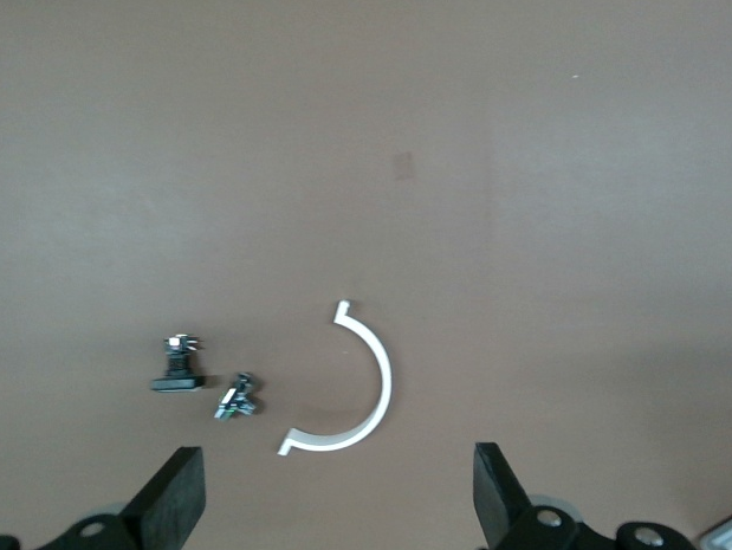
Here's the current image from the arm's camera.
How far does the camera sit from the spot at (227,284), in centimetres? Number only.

52.7

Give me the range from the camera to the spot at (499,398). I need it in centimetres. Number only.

52.7

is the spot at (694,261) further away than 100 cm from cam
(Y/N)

N

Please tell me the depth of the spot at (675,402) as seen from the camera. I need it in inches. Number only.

20.5

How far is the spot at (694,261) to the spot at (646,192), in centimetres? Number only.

9.7

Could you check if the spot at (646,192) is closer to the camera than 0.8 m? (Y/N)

Y

